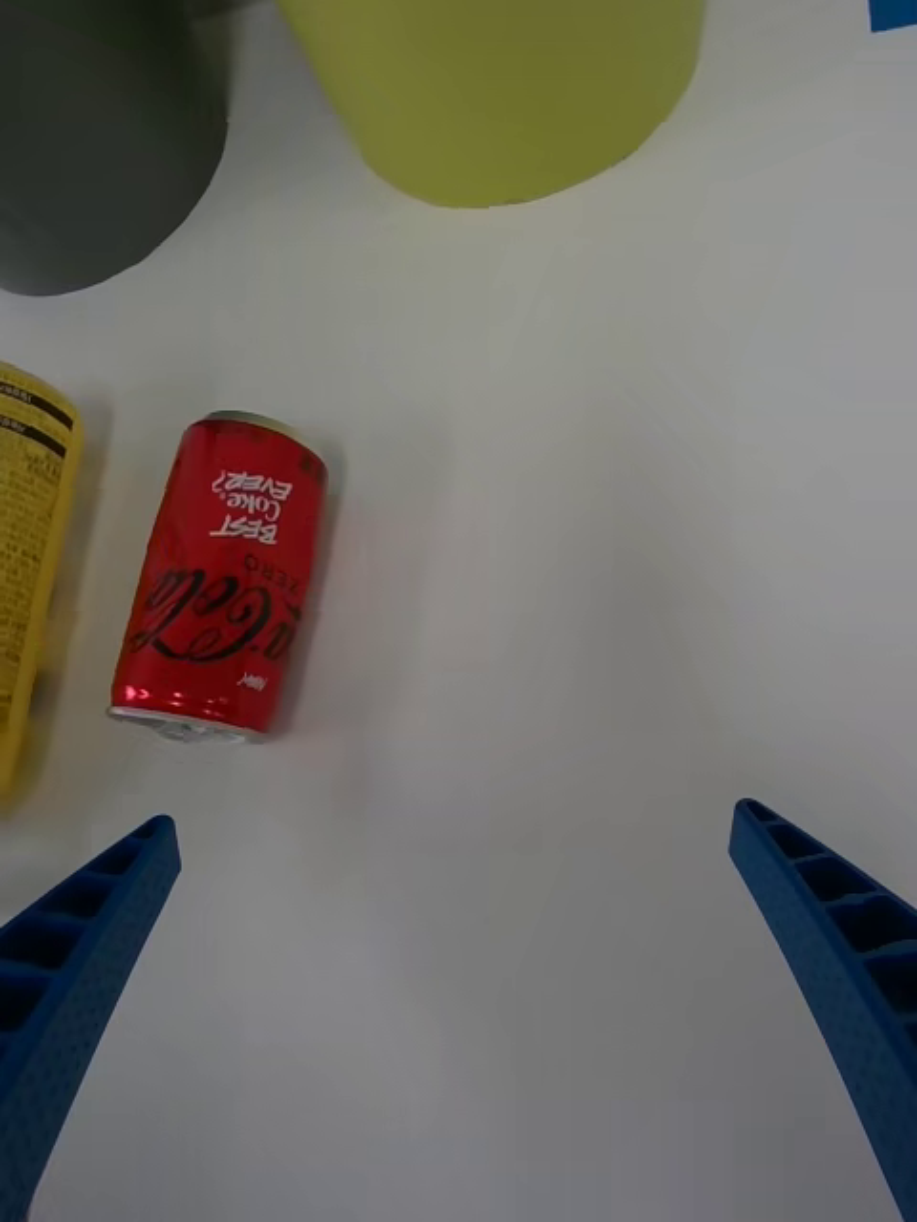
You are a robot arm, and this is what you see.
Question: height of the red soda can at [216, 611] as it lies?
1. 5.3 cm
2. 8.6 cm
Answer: 1

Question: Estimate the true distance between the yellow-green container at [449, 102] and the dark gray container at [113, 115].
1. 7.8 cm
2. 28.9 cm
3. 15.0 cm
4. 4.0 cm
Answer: 3

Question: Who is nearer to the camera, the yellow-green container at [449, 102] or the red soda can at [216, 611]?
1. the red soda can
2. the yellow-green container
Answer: 1

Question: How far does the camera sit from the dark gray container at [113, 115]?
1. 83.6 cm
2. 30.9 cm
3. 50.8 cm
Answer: 2

